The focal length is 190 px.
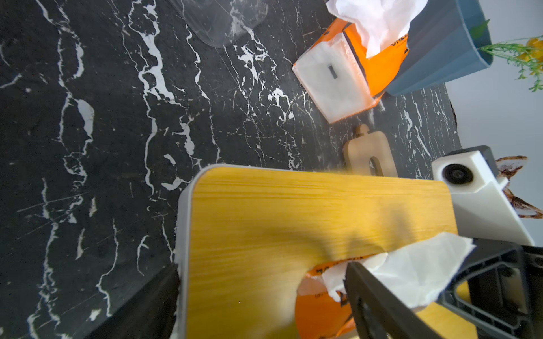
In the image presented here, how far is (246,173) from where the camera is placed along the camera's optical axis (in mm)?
90

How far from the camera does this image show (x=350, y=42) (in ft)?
0.639

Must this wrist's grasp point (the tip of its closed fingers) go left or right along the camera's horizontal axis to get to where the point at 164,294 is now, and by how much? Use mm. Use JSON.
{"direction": "left", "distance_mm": 41}

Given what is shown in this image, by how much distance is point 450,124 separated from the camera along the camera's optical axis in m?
0.497

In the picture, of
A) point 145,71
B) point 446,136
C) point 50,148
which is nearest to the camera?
point 50,148

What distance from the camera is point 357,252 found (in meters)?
0.111

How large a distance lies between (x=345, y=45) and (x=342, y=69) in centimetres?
2.3

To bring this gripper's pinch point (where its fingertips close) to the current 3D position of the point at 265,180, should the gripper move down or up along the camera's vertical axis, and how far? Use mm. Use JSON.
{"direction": "up", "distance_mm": 44}

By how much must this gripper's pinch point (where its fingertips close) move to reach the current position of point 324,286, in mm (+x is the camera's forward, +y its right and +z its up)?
(1, 30, -7)

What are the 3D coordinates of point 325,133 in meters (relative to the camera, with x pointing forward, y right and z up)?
(0.263, 0.082, 0.042)

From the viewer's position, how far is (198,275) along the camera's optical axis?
76 millimetres

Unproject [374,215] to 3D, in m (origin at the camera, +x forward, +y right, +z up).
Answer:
(0.121, 0.069, -0.030)

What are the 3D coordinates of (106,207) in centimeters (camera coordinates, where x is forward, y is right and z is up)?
(13.9, -11.7, -2.9)

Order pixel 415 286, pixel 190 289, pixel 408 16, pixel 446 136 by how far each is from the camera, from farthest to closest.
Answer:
pixel 446 136, pixel 408 16, pixel 415 286, pixel 190 289

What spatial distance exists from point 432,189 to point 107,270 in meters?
0.252

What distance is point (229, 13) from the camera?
0.216m

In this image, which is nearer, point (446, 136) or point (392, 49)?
point (392, 49)

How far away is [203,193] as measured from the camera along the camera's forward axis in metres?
0.081

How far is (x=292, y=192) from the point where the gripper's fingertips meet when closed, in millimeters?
40

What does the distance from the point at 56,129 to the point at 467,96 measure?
0.820 meters

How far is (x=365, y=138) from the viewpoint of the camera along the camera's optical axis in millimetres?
296

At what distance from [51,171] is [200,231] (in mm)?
130

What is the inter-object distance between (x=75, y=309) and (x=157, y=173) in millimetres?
96

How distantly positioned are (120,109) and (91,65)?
0.121 feet

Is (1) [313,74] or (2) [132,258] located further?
(1) [313,74]

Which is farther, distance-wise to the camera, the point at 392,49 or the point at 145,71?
the point at 392,49

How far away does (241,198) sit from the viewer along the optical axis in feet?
0.287
